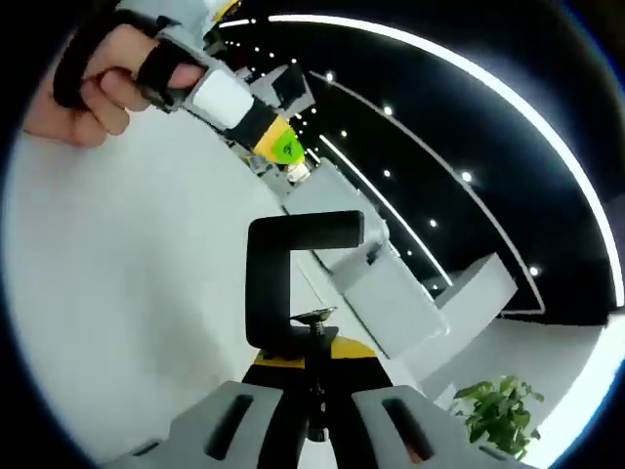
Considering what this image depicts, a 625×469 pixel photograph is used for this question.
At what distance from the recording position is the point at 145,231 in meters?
0.109

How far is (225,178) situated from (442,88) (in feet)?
9.055

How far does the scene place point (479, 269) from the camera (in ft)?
7.416

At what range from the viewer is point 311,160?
4.849 meters

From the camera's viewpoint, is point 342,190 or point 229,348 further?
point 342,190

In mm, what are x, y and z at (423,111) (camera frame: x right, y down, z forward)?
(1465, -1795, 2332)

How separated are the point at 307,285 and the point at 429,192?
12.730ft

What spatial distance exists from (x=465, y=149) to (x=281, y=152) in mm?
3009

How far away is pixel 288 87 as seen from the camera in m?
1.578

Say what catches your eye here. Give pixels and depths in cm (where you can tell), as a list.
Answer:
- white desktop (107,313)
- black C-shaped clamp fixture (284,278): 11.0 cm

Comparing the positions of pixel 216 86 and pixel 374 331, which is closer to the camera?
pixel 216 86

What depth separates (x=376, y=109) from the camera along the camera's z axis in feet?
9.758

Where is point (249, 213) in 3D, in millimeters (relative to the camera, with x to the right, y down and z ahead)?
(-144, -44, 390)

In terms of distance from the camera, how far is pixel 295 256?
0.508 metres

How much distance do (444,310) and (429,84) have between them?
9.739 ft

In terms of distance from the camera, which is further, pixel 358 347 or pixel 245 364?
pixel 245 364

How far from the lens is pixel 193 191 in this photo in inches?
8.69

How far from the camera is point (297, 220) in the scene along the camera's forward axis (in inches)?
3.96
